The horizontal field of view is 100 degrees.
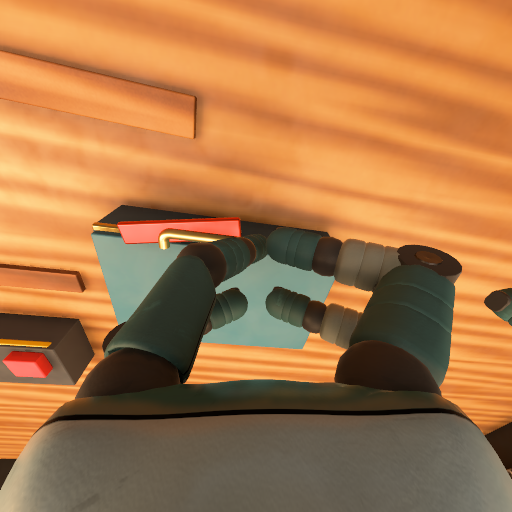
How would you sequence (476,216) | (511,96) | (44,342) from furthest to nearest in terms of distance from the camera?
(44,342), (476,216), (511,96)

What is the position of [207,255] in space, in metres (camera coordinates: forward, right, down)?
(0.075, -0.017, 0.000)

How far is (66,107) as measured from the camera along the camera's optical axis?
16.4 cm

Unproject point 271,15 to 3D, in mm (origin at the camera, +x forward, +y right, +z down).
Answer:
(145, 11, -165)

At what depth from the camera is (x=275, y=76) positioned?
0.16m

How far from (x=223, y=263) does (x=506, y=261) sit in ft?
1.25

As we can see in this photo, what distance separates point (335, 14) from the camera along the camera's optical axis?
14.6 cm

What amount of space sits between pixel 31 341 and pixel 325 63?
434mm

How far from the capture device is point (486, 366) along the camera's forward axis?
0.41m

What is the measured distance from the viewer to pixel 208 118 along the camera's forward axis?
0.18 metres

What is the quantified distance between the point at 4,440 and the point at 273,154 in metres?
0.95

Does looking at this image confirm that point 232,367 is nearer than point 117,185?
No

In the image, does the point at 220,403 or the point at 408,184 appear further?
the point at 408,184

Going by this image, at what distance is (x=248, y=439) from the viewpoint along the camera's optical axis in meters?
0.03

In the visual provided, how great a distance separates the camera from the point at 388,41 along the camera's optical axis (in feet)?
0.51

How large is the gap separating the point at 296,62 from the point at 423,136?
0.13 meters

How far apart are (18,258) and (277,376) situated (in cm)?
42.5

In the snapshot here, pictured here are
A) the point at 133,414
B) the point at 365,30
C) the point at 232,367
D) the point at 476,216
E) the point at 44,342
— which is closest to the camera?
the point at 133,414

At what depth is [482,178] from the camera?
21.0cm

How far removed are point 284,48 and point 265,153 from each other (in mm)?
70

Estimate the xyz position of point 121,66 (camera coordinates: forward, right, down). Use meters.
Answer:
(0.158, -0.100, -0.141)

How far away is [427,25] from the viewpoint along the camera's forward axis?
5.91 inches

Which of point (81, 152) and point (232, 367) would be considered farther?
point (232, 367)
